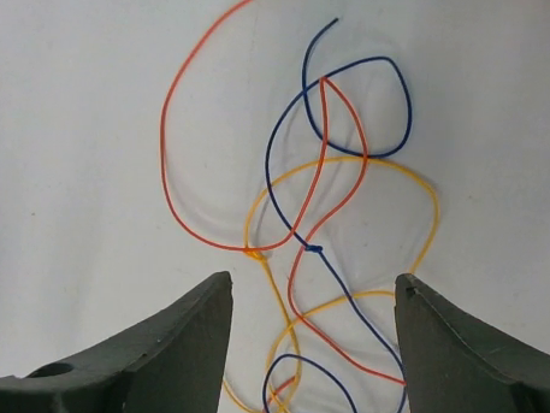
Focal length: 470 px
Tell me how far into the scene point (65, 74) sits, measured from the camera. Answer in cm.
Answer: 30.8 centimetres.
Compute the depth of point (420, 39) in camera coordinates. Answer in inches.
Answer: I'd say 8.7 inches.
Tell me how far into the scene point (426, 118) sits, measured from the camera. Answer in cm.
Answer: I'd say 22.4 centimetres.
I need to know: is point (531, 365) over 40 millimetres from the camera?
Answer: Yes.
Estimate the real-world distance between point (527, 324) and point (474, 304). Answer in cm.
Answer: Best guess: 2.6 centimetres.
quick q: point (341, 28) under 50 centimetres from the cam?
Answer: Yes.
